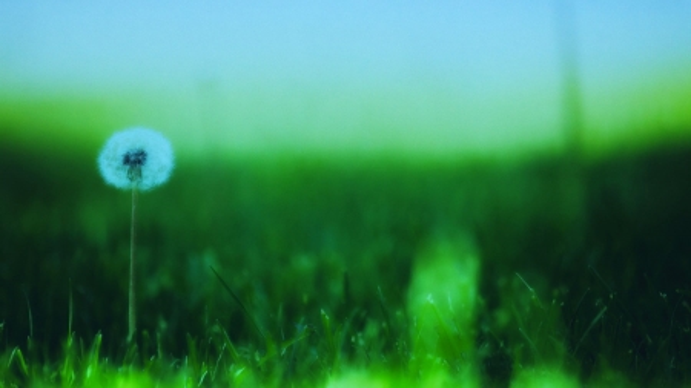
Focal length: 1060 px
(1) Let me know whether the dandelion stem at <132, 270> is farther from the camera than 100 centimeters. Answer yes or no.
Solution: No
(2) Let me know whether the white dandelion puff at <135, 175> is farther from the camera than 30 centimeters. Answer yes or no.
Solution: Yes
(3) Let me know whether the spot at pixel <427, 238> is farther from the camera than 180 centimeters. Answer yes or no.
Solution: No
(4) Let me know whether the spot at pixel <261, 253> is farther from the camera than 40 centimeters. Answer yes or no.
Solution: Yes
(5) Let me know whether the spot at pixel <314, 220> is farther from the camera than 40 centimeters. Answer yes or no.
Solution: Yes
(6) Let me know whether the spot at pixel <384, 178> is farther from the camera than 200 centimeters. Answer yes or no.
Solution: No
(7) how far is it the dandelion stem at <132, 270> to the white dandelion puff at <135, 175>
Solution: Approximately 6.5 centimeters
